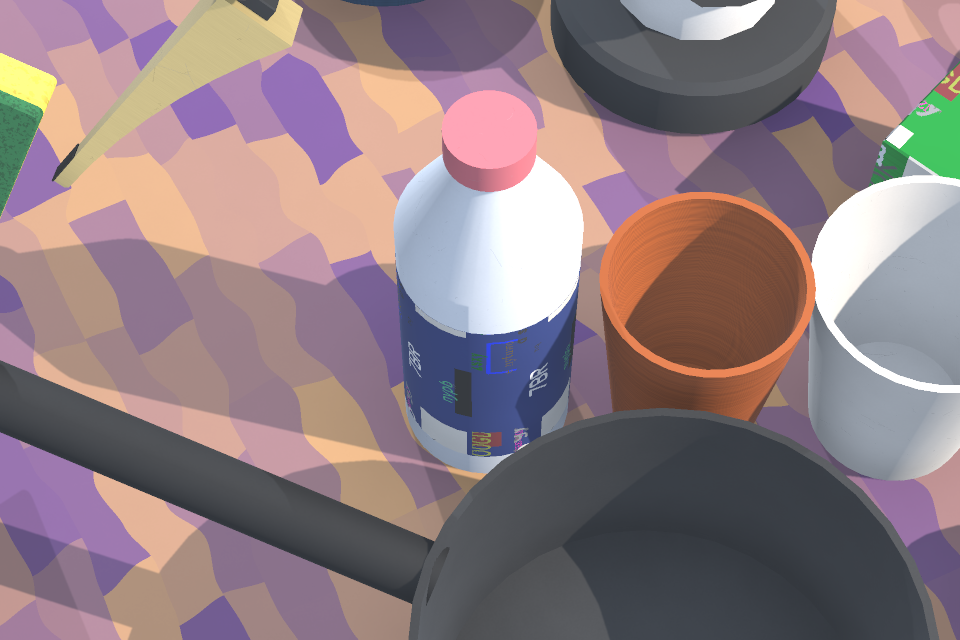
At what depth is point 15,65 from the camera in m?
0.71

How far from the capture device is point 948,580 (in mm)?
744

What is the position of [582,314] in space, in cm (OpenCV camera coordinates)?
(4.1, -0.2, 80.1)

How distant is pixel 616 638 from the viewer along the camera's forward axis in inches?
28.68

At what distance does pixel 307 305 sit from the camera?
2.634ft

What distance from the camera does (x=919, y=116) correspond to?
76.2cm

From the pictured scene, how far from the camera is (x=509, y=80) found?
2.816 ft

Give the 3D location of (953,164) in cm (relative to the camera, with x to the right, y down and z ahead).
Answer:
(17.9, -5.9, 75.1)

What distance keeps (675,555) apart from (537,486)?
0.266 ft

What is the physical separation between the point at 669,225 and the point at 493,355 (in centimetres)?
8.4

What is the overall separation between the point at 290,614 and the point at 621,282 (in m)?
0.17

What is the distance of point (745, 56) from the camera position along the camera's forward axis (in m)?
0.82

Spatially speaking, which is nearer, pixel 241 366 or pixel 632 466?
pixel 632 466

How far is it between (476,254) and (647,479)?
12.2 centimetres

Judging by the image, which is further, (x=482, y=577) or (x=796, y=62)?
(x=796, y=62)

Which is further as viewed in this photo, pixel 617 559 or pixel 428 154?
pixel 428 154

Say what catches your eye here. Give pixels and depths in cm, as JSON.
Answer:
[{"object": "cup", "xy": [702, 304], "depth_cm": 75.3}]

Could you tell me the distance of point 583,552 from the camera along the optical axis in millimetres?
745
